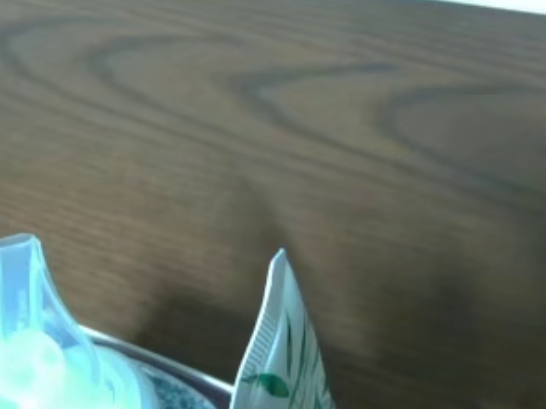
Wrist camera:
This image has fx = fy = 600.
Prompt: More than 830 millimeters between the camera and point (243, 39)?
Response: no

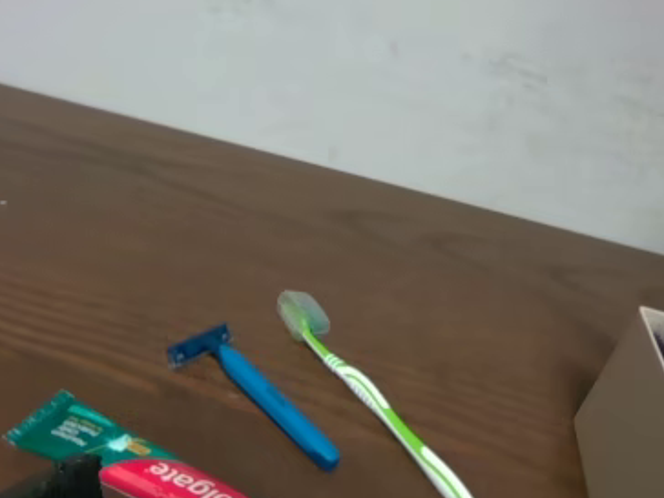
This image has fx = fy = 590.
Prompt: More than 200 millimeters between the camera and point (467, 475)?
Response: yes

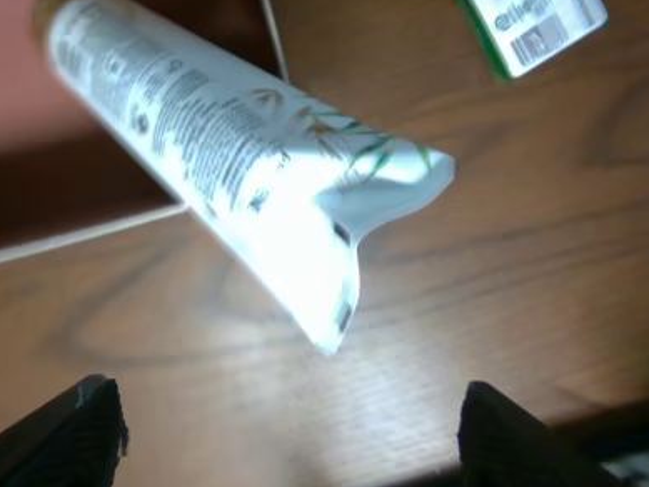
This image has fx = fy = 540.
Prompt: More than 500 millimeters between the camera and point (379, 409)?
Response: no

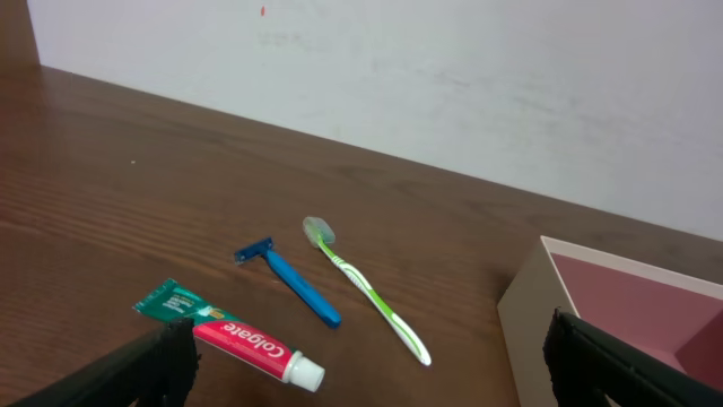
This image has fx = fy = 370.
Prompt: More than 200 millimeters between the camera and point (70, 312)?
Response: yes

